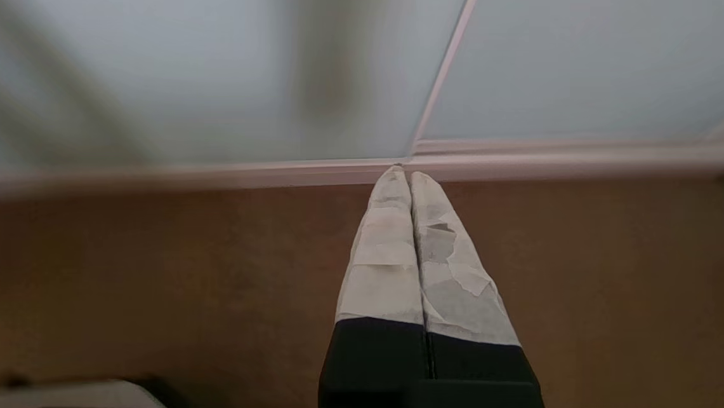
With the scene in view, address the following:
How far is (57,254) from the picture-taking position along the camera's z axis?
76.6cm

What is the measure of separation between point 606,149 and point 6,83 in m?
1.046

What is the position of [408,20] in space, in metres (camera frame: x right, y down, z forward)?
(0.058, -0.227, 0.501)

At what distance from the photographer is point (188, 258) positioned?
2.581 feet

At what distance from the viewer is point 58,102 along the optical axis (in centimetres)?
58.0

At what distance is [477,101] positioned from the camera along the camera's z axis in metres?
0.666

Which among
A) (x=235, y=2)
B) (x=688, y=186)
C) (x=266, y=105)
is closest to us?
(x=235, y=2)

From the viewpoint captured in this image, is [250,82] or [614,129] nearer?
[250,82]

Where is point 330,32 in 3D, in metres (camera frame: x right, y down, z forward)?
(-0.040, -0.213, 0.508)

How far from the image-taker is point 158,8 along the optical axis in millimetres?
455

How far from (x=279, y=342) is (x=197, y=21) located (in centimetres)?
53.9

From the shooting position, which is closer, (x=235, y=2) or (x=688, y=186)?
(x=235, y=2)

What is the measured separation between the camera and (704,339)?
33.22 inches

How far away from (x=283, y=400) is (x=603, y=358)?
0.632 metres

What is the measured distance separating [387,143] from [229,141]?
0.928ft

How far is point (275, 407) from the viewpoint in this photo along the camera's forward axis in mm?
708

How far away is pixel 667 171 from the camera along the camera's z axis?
99.4 cm

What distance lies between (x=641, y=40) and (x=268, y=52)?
52.2 centimetres

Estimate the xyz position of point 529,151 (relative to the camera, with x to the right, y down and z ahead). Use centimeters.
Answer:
(35.0, -10.9, 84.6)

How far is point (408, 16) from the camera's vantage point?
1.624 feet

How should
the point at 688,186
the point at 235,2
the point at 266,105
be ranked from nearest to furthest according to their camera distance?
the point at 235,2 < the point at 266,105 < the point at 688,186

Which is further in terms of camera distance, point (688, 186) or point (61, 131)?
point (688, 186)

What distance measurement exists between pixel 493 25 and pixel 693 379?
2.711 feet
